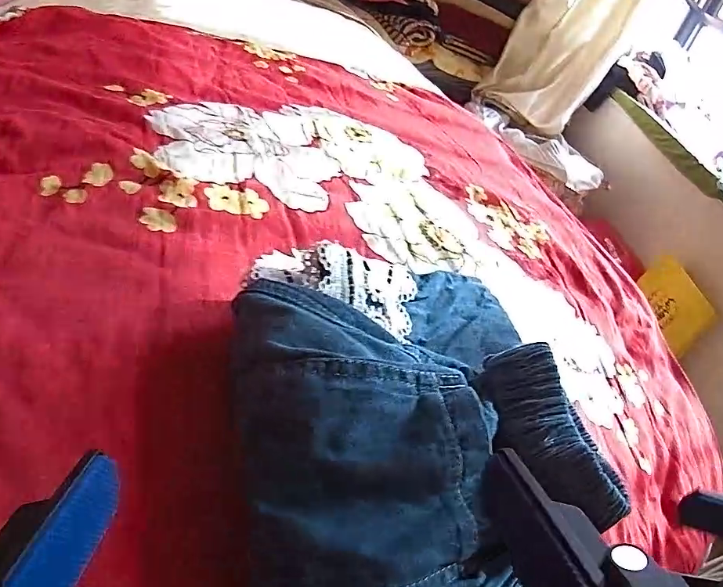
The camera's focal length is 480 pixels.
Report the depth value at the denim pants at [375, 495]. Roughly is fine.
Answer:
6 in
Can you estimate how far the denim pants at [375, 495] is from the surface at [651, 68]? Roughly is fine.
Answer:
90 in
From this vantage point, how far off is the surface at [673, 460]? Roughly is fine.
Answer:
14 in
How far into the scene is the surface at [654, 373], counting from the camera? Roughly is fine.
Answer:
17 in
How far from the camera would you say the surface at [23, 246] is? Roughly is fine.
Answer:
8 in
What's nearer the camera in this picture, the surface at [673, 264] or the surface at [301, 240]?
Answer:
the surface at [301, 240]
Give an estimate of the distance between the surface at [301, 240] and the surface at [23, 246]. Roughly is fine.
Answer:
7 in
